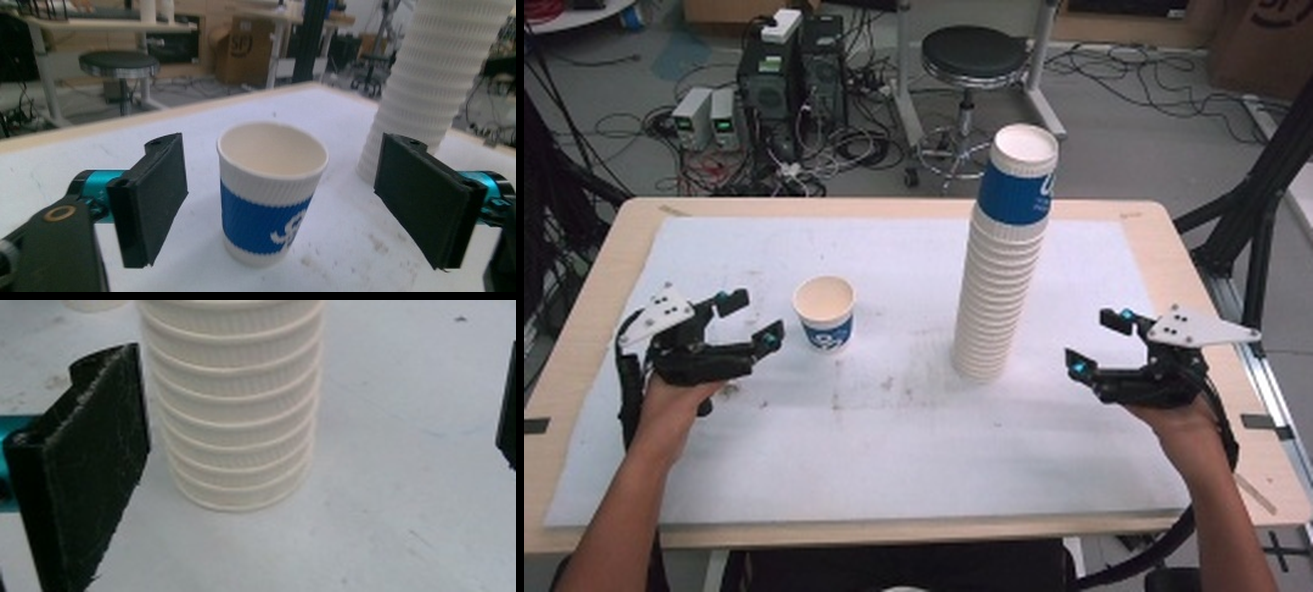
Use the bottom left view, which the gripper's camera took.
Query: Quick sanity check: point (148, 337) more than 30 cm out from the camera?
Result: No
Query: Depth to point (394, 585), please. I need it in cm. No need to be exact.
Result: Around 22 cm
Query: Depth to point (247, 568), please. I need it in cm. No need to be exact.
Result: Around 23 cm
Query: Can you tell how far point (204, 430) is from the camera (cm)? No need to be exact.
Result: Around 21 cm
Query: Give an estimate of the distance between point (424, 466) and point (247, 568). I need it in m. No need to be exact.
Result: Around 0.11 m
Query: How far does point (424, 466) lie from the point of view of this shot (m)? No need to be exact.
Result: Around 0.27 m
